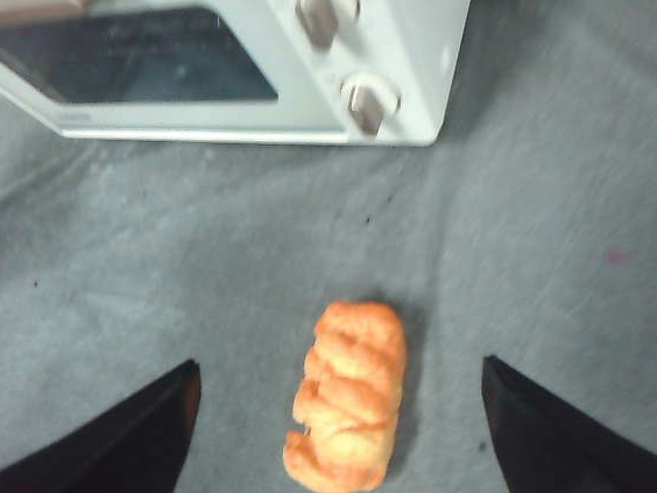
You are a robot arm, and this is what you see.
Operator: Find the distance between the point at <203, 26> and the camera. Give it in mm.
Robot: Maybe 294 millimetres.
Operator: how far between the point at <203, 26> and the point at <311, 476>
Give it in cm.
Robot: About 25.1 centimetres apart.
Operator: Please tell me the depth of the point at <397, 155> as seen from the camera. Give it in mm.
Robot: Somewhere near 380 millimetres.
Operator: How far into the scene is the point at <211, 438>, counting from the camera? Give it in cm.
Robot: Roughly 34.6 centimetres from the viewpoint.
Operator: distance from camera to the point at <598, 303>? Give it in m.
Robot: Looks like 0.292 metres.
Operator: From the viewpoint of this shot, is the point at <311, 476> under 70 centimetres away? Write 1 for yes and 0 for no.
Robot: 1
